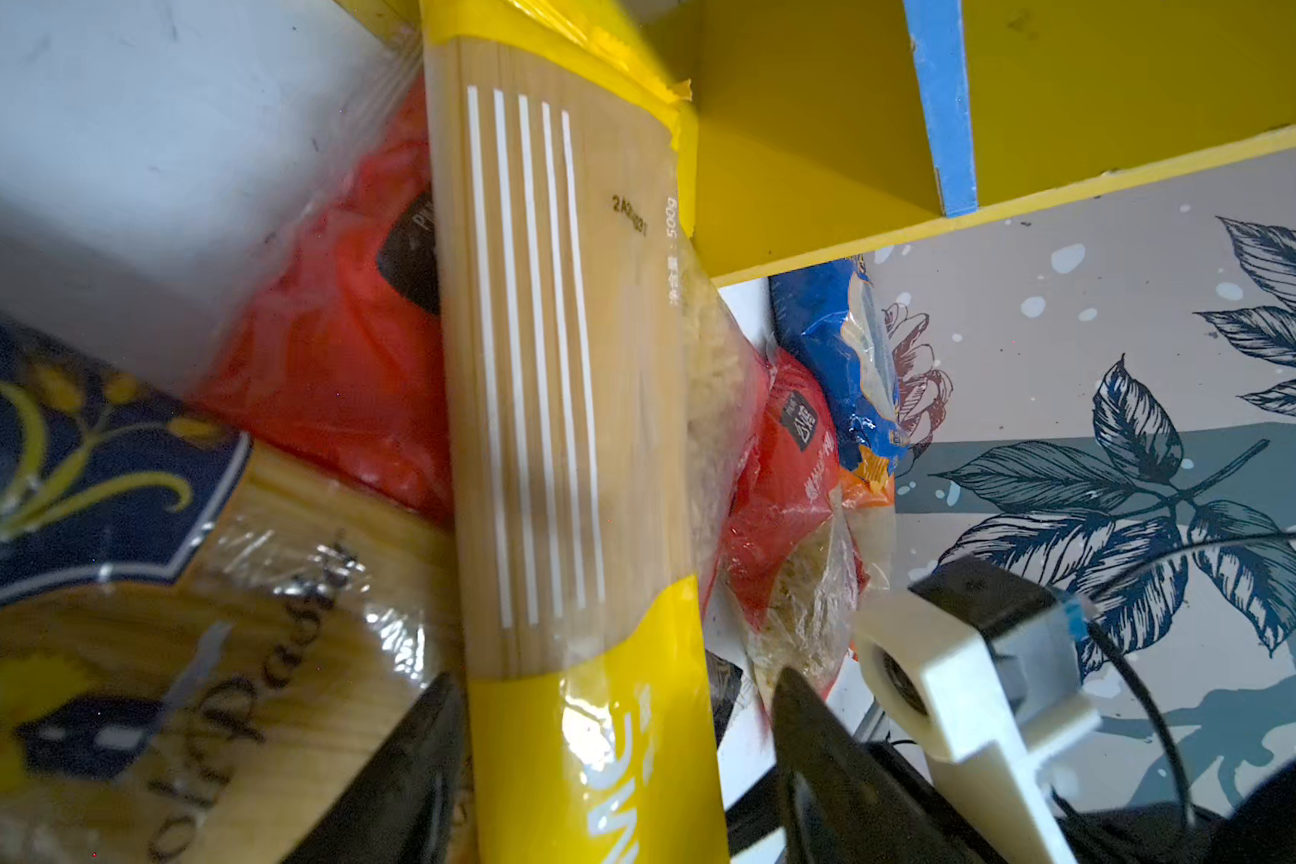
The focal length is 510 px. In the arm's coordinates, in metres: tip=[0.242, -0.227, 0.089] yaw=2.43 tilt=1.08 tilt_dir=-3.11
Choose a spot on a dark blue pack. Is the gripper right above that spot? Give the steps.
Dark blue pack: pixel (51, 444)
Where the gripper would land: (517, 670)
Offset right in the picture ≈ -0.071 m
Offset up in the picture ≈ 0.040 m
Picture right, in the arm's axes = (cos(yaw), sin(yaw)) = (cos(2.43), sin(2.43)) = (-0.757, 0.653)
Picture up, in the arm's axes = (-sin(yaw), cos(yaw)) = (-0.653, -0.757)
Move = offset right × picture right + offset up × picture up = -0.071 × (-0.757, 0.653) + 0.040 × (-0.653, -0.757) = (0.028, -0.077) m
Goal = tip + move = (0.242, -0.227) + (0.028, -0.077) = (0.270, -0.304) m
Length of the move = √(0.028² + (-0.077)²) = 0.082 m
Lined up (within 0.02 m)? 0.082 ≥ 0.02, so no
